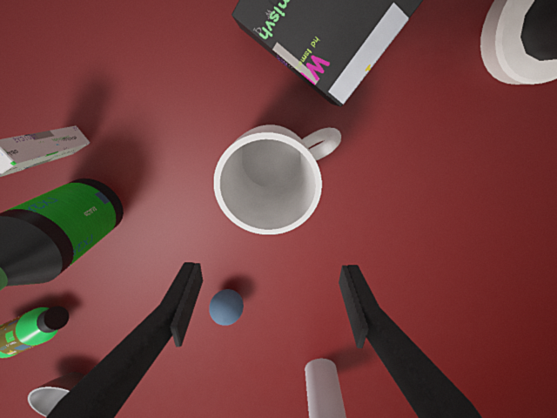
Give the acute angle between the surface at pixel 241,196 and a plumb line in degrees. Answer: Approx. 3°
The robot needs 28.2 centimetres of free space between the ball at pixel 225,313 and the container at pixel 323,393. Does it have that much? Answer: No
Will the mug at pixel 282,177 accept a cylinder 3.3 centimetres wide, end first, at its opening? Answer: Yes
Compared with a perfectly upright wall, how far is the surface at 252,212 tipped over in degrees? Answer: Approx. 1°
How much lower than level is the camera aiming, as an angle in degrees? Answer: Approx. 65°
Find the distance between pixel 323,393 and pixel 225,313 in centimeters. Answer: Approx. 18.6 centimetres
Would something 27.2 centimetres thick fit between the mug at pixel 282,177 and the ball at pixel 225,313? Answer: No
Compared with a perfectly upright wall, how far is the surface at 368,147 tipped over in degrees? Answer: Approx. 90°
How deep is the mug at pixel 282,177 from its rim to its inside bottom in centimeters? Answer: Approx. 8.2 centimetres
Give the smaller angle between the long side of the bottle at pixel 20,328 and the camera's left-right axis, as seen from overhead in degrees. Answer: Approx. 27°
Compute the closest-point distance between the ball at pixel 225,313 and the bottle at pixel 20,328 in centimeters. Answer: Approx. 19.6 centimetres
